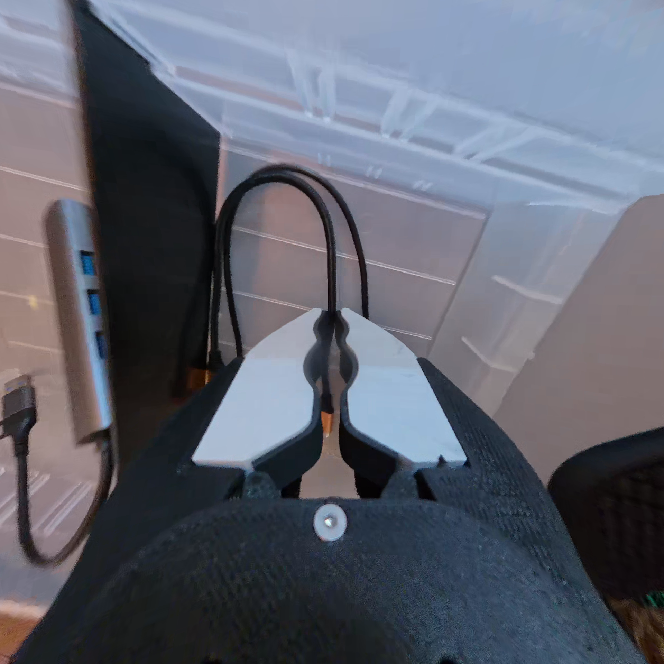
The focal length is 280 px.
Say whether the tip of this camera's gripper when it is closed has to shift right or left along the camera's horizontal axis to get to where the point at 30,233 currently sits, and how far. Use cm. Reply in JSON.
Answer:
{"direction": "left", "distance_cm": 16.2}

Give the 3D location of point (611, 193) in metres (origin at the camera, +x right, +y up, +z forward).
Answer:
(0.086, 0.043, 0.086)

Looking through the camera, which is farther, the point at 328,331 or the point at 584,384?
the point at 584,384

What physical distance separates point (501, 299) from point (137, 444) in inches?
6.42

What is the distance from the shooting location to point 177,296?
119mm

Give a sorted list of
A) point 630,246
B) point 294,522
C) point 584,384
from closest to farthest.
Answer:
point 294,522, point 630,246, point 584,384

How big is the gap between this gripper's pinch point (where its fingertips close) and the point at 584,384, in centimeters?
17.0

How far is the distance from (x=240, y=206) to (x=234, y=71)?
0.07 m

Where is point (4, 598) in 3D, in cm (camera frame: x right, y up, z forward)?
(-13.3, -10.8, 11.3)

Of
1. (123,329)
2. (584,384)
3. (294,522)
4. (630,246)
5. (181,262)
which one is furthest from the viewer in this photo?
(584,384)

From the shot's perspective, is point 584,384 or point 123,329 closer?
point 123,329

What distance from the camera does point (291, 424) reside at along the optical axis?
7.2cm

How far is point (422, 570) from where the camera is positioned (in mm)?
44

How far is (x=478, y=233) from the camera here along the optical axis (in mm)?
142

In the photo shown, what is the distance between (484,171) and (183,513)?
4.98 inches

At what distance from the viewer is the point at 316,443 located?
0.07m

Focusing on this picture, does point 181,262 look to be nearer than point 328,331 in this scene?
Yes

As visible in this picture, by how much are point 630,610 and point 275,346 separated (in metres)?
2.04

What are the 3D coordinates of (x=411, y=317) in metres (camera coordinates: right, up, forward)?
(0.046, 0.008, 0.162)

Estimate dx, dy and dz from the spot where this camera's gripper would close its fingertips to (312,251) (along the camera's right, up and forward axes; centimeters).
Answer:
(-1.0, 3.4, 0.5)

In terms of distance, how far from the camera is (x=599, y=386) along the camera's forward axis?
0.582ft

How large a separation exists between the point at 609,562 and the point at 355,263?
306 millimetres

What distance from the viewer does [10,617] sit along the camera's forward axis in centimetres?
26.4

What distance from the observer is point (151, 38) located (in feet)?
0.21

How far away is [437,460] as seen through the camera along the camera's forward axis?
2.54 inches

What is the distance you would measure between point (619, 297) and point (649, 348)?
0.04 metres

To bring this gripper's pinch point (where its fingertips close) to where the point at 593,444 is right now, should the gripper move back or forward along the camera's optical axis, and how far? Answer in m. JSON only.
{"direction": "forward", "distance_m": 0.052}
